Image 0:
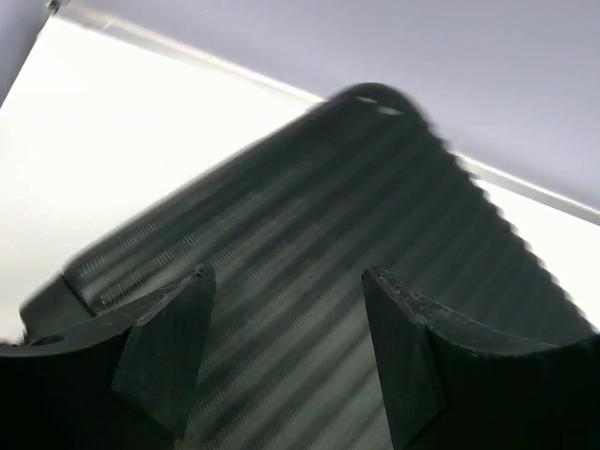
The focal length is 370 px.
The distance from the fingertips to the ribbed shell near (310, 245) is 3.9 inches.
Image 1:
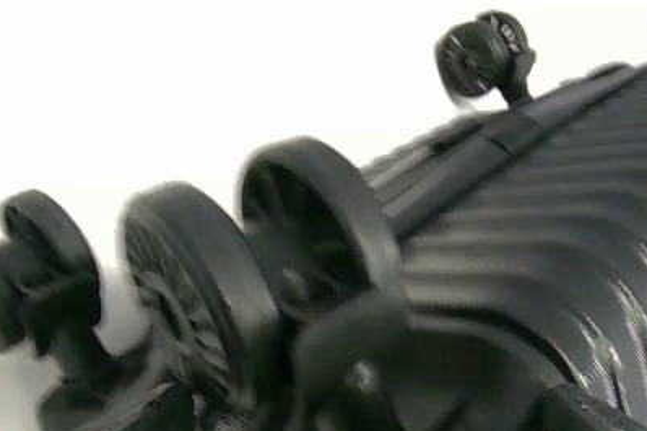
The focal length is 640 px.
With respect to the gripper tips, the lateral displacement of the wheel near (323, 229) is 0.3 inches left.
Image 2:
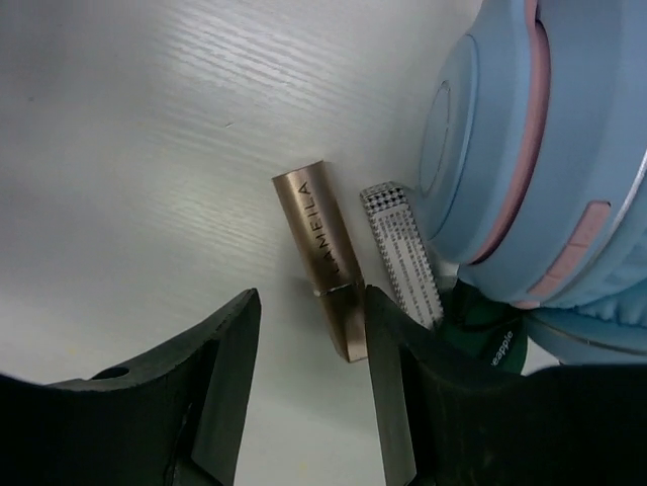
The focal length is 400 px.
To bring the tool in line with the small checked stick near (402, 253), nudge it right.
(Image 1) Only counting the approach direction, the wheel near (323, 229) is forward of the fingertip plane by 0.7 inches.
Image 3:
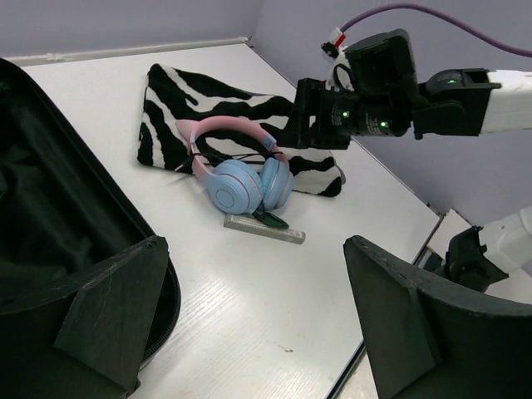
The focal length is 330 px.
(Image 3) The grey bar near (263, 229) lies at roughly 20.5 inches from the camera.
